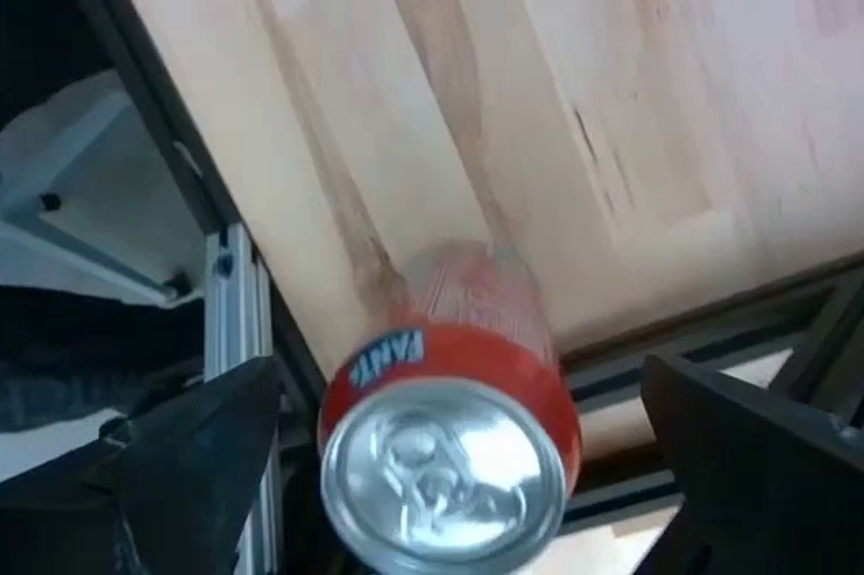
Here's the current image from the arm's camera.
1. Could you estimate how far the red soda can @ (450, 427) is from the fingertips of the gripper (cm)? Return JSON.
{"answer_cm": 1.4}
